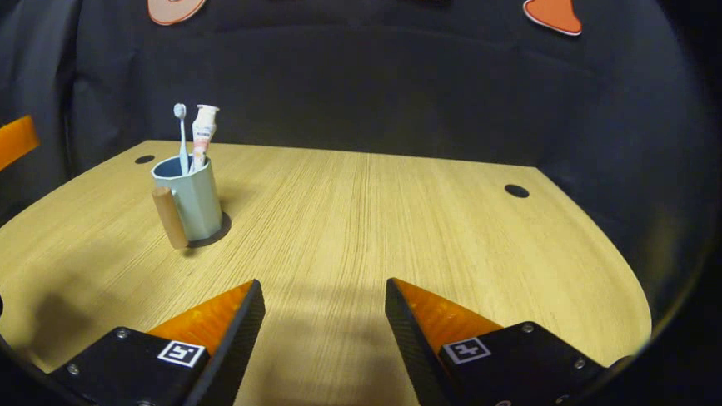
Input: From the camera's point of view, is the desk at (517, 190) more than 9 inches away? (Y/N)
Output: Y
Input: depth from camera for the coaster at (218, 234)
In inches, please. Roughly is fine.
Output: 14 inches from the camera.
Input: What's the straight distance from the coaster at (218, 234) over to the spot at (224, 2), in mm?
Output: Best guess: 523 millimetres.
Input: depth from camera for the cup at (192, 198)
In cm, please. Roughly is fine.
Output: Around 29 centimetres.
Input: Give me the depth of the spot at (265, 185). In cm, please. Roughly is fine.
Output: Depth: 49 centimetres.
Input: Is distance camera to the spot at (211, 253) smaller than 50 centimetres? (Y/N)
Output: Y
